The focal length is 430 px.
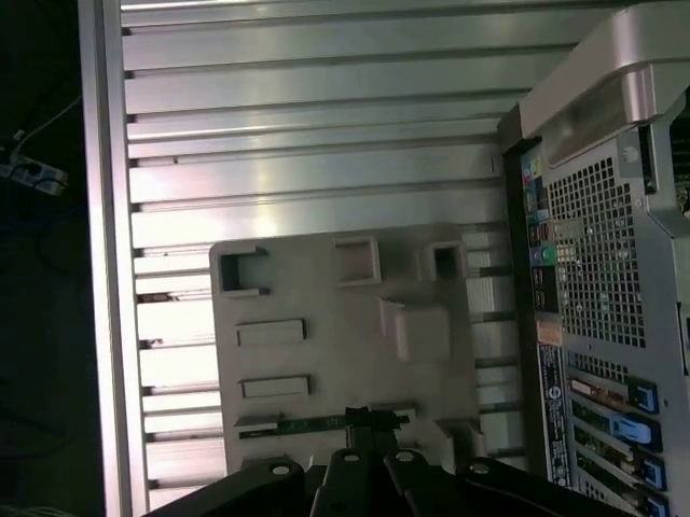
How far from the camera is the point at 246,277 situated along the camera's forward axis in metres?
0.363

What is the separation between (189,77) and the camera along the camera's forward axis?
0.375m

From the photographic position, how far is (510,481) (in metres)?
0.108

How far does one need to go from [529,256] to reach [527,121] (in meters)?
0.110

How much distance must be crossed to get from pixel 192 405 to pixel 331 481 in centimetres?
29.8

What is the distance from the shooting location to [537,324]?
35.3 cm

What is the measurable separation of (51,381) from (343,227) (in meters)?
1.179

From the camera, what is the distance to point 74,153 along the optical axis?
1194 mm

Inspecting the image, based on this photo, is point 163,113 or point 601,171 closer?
point 601,171

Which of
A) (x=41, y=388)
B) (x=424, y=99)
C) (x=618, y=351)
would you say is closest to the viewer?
(x=618, y=351)

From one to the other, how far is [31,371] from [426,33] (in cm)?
131.2

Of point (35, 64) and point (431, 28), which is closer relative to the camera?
point (431, 28)

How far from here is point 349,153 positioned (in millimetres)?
376

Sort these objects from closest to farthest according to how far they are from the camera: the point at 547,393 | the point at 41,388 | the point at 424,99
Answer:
the point at 547,393 < the point at 424,99 < the point at 41,388

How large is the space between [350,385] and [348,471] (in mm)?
257

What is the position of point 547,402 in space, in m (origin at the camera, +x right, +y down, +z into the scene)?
(0.170, 0.115, 0.354)

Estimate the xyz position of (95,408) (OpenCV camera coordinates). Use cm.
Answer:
(-68.0, 39.6, 116.0)

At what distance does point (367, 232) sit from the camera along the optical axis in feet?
1.208

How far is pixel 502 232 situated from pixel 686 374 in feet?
0.626

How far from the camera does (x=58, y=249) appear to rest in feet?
3.855

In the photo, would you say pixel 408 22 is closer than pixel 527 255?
No

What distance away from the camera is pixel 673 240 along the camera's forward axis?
0.678 feet

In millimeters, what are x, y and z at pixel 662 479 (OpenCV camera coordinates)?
(169, 114, 223)
